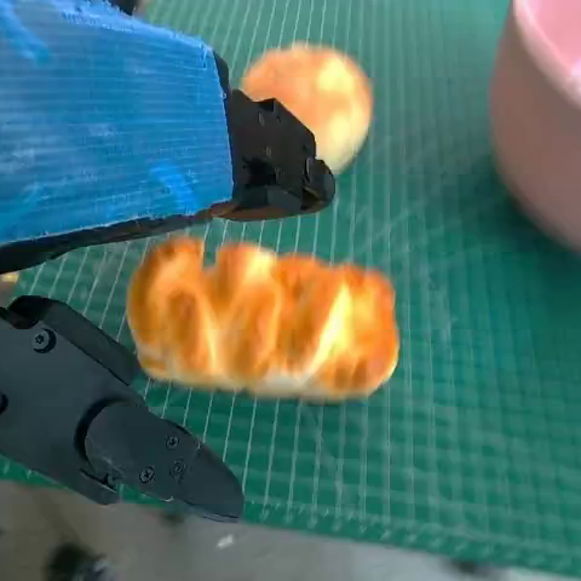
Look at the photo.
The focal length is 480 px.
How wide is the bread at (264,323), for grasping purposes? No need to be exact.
6 centimetres
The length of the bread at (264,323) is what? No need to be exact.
11 centimetres
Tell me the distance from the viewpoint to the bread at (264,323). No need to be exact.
18 centimetres
